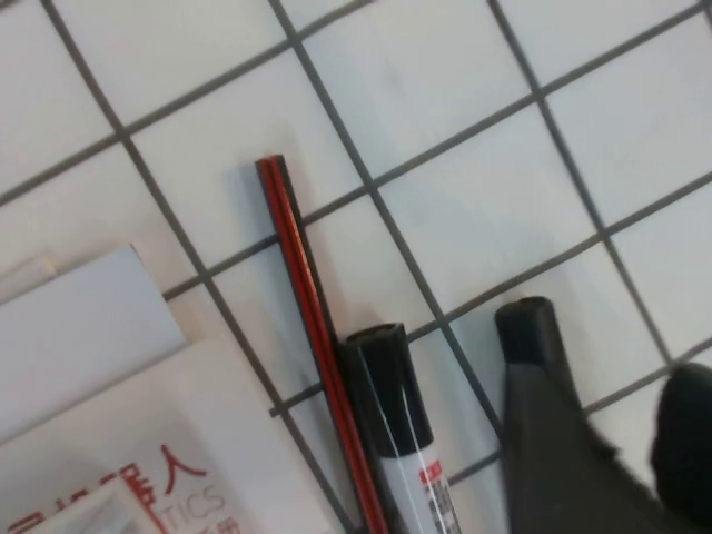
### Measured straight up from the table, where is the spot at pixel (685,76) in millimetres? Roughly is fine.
It's 0 millimetres up.

